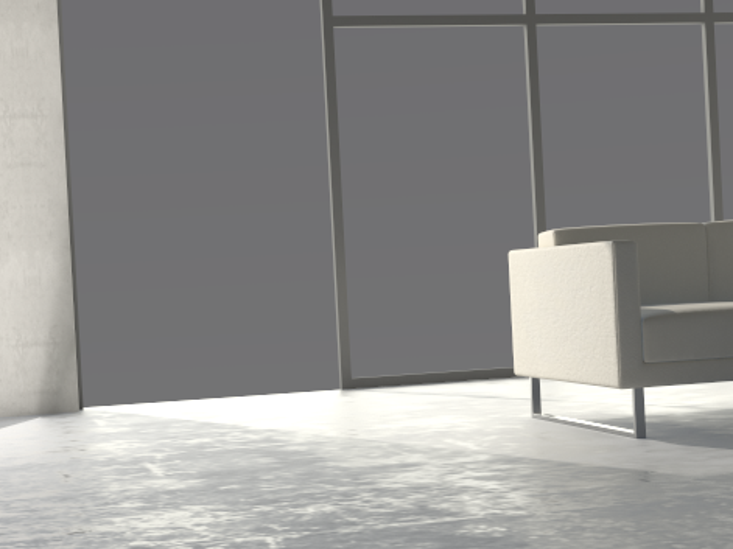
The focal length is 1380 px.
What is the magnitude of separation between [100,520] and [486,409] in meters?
2.41

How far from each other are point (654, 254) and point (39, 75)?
2.80 metres

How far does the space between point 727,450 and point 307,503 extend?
50.0 inches

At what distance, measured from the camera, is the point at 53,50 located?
236 inches

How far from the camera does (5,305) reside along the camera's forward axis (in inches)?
233

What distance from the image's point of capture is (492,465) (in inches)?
146

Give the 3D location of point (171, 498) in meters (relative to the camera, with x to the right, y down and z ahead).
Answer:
(-0.48, 0.55, 3.36)

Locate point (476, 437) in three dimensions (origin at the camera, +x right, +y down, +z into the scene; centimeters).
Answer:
(34, 51, 436)

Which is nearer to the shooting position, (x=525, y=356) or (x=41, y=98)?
(x=525, y=356)

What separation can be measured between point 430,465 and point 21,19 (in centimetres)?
322

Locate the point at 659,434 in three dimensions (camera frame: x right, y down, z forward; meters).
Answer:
(0.88, 0.49, 4.23)

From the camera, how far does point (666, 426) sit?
443 centimetres

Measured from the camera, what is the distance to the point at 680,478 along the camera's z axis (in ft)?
11.0

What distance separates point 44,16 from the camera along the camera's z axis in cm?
599

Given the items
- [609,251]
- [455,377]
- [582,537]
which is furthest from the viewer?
[455,377]

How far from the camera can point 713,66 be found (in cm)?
711

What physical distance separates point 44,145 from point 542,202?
2.43m

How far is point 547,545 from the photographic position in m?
2.59

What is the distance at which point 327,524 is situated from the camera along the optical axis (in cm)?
290

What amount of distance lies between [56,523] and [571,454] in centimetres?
149

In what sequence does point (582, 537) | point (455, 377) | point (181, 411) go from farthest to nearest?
point (455, 377) → point (181, 411) → point (582, 537)

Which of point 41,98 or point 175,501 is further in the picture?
point 41,98
